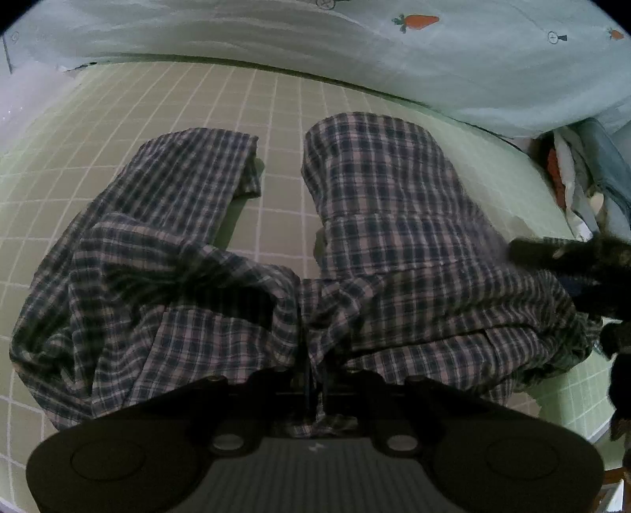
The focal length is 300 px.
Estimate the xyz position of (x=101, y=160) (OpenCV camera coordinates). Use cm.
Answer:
(-21.5, -12.5, 21.2)

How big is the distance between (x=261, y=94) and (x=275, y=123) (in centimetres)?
8.4

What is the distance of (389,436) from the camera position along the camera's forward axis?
61 mm

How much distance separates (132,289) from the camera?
0.482ft

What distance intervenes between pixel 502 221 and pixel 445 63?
321mm

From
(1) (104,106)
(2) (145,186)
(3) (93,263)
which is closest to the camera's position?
(3) (93,263)

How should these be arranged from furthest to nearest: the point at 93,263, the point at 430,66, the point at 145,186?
the point at 430,66 → the point at 145,186 → the point at 93,263

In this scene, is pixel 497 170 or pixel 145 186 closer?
pixel 145 186

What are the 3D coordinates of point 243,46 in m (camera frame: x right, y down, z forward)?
(-0.124, -0.396, 0.353)

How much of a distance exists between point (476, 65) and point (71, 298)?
0.652 m

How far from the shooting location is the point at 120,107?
0.840 feet

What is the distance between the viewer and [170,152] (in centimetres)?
20.0

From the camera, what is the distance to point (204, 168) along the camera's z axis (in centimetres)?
21.8

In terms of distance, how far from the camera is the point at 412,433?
2.40 inches

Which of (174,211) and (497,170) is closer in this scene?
(174,211)

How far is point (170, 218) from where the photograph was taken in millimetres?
188

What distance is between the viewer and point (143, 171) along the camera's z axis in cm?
18.1

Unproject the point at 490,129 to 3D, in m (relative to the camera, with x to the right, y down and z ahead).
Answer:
(0.379, -0.348, 0.499)

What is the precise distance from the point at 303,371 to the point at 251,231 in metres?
0.135

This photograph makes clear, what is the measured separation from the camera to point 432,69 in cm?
38.8

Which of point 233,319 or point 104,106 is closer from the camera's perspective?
point 233,319

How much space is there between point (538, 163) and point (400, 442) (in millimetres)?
839

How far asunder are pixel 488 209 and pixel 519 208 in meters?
0.101
